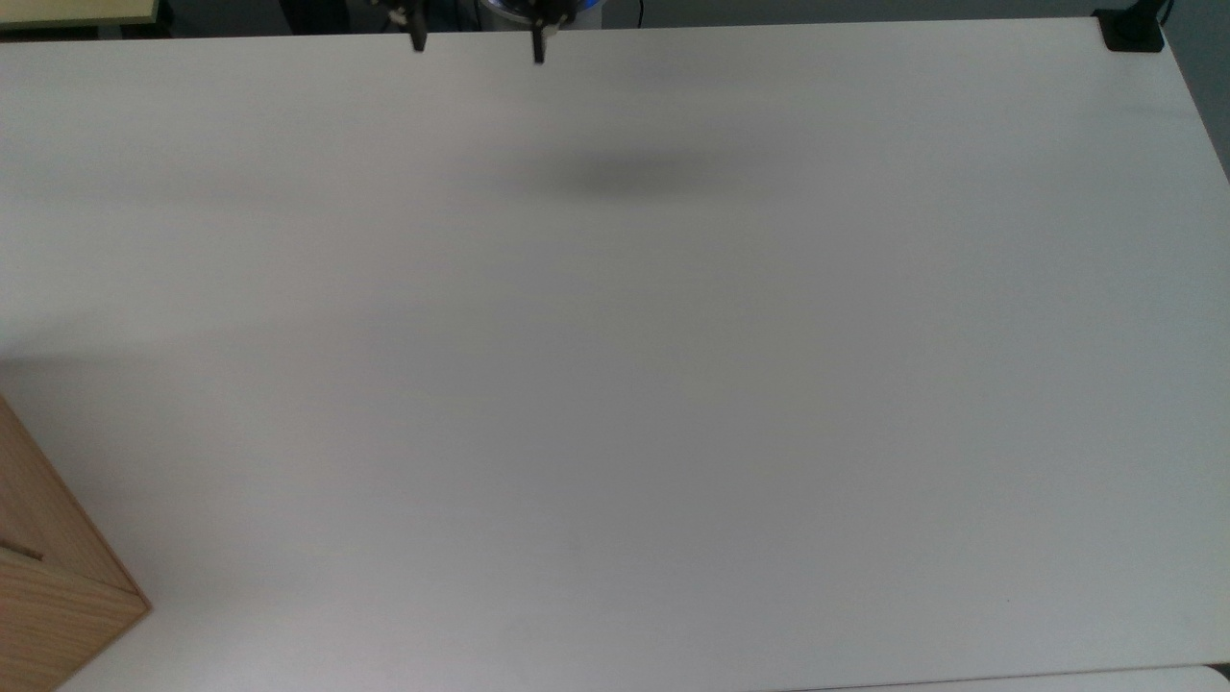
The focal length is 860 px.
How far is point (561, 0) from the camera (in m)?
0.593
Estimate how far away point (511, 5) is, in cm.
59.5
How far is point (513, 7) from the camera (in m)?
0.597
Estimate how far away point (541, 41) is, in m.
0.637
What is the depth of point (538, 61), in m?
0.648
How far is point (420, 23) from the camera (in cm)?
64.7
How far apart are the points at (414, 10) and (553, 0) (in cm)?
11.1
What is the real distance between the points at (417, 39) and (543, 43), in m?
0.096
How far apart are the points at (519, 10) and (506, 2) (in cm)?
1.3
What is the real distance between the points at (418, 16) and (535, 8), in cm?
9.6
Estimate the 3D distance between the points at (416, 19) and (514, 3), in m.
0.088
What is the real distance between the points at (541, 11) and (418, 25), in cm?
9.9
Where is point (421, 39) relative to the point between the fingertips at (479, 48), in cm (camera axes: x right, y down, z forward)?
-4.3, -0.4, -0.7
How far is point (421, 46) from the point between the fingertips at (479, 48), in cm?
4.4
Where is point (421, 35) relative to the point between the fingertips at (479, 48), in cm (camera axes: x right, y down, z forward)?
-4.3, -0.7, -0.8
